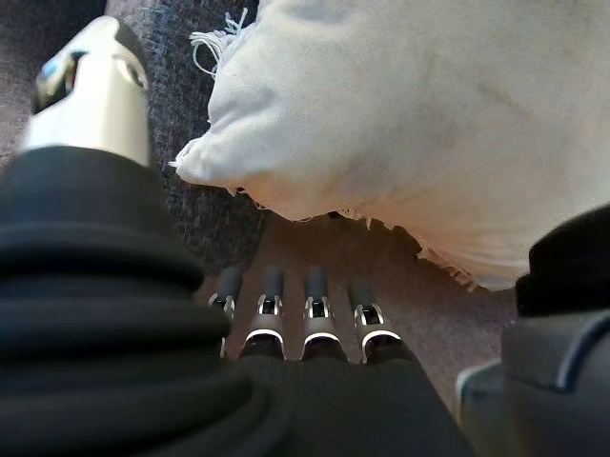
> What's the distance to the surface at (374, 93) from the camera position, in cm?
It's roughly 16.0 centimeters from the lens.
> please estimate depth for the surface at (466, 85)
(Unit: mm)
Its depth is about 160 millimeters.
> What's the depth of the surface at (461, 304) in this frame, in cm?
Approximately 31.0 centimeters.
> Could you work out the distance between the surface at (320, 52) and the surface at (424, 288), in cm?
The distance is about 28.9 centimeters.
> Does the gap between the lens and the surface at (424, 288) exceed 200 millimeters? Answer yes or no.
yes
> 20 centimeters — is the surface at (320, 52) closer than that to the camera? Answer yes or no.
yes
